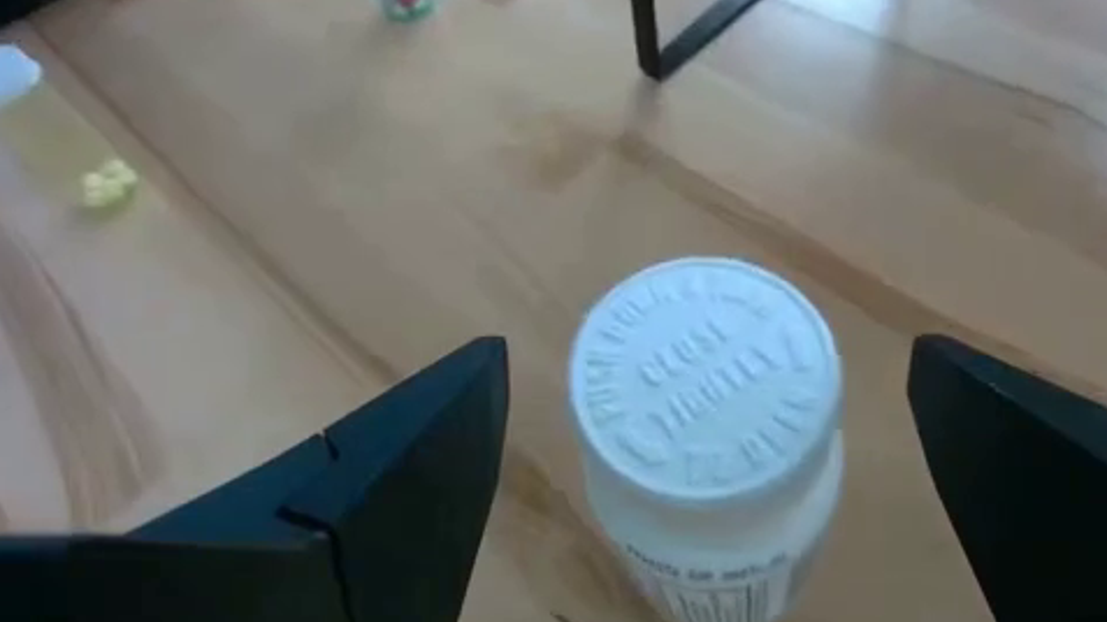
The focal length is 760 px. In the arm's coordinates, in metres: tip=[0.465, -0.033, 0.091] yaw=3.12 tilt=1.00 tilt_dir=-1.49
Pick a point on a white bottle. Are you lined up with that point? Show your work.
White bottle: pixel (708, 428)
Where the gripper would land if lowered vertically: (732, 397)
Offset right in the picture ≈ -0.004 m
Offset up in the picture ≈ -0.004 m
Picture right, in the arm's axes = (cos(yaw), sin(yaw)) = (cos(3.12), sin(3.12)) = (-1.000, 0.022)
Picture up, in the arm's axes = (-sin(yaw), cos(yaw)) = (-0.022, -1.000)
Move = offset right × picture right + offset up × picture up = -0.004 × (-1.000, 0.022) + (-0.004) × (-0.022, -1.000) = (0.004, 0.004) m
Target = tip + move = (0.465, -0.033) + (0.004, 0.004) = (0.469, -0.029) m
Distance to move = √(0.004² + 0.004²) = 0.006 m
Lined up (within 0.02 m)? 0.006 < 0.02, so yes
